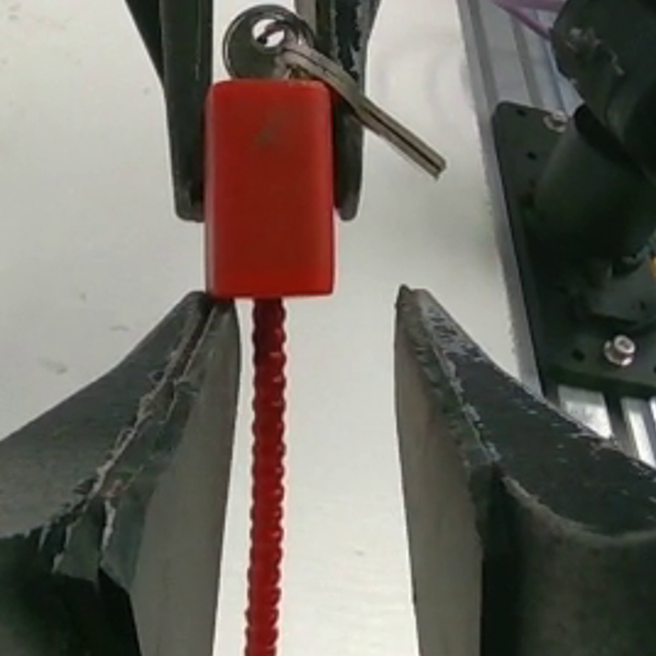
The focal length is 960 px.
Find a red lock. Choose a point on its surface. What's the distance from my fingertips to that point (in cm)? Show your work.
Where the fingertips would meet: pixel (315, 312), depth: about 14.9 cm
Red lock: pixel (268, 126), depth: about 13.4 cm
Ahead = object depth - fingertip depth = 13.4 - 14.9 = -1.5 cm
Right of the fingertips: about -0.7 cm
Down from the fingertips: about -2.8 cm
Total distance = sqrt(ahead^2 + right^2 + down^2) = sqrt((-1.5)^2 + (-0.7)^2 + (-2.8)^2) = 3.3 cm
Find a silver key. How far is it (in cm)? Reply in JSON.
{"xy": [268, 37], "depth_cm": 14.8}
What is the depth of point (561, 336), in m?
0.425
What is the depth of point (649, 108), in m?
0.391
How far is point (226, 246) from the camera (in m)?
0.132
